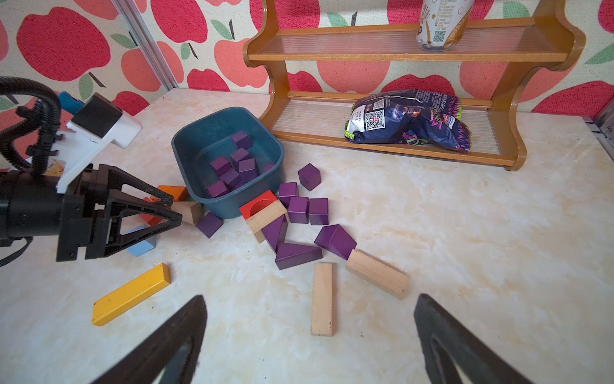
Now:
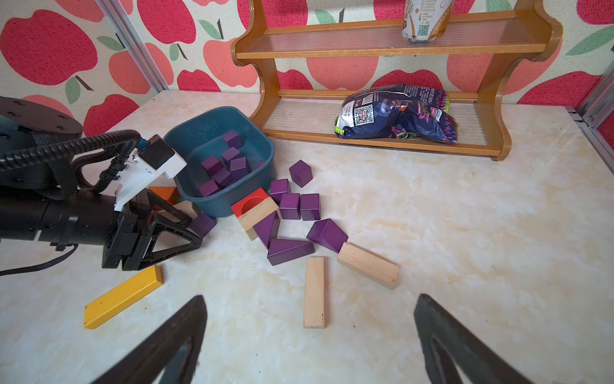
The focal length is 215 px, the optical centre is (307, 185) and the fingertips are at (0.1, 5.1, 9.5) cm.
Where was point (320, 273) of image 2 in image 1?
[328, 279]
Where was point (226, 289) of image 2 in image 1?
[233, 291]
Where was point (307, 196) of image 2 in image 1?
[316, 201]
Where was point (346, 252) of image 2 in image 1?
[354, 259]
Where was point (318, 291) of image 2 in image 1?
[326, 298]
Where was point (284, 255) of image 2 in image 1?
[292, 260]
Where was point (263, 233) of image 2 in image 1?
[271, 236]
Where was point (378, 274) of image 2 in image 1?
[387, 283]
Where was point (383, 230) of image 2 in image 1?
[392, 238]
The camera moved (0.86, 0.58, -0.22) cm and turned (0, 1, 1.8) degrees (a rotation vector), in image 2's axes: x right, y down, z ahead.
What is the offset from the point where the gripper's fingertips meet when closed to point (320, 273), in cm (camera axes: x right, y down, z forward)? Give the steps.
In image 1: (328, 279)
Lens distortion: small
With the camera's turn undone = (328, 279) rotated by (0, -1, -1.8) degrees = (327, 278)
Parallax in x = 327 - 320 = 7 px, too small to triangulate
Depth ≈ 27.5 cm
Right of the camera ≈ 1.7 cm
Down from the camera ≈ 10.4 cm
From the fingertips = (right, down, depth) - fingertips = (1.7, 10.4, 27.5) - (0.1, 5.1, 9.5) = (1.6, 5.3, 18.0) cm
Is that point where the fingertips would close? no
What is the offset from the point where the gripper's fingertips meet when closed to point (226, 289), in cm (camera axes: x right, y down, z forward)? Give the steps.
In image 1: (233, 291)
Lens distortion: small
With the camera's turn undone = (233, 291) rotated by (0, -1, -1.8) degrees = (232, 294)
Parallax in x = 232 - 226 = 6 px, too small to triangulate
Depth ≈ 29.2 cm
Right of the camera ≈ -11.1 cm
Down from the camera ≈ 13.1 cm
From the fingertips = (right, down, depth) - fingertips = (-11.1, 13.1, 29.2) - (0.1, 5.1, 9.5) = (-11.2, 8.0, 19.7) cm
Is that point where the fingertips would close? no
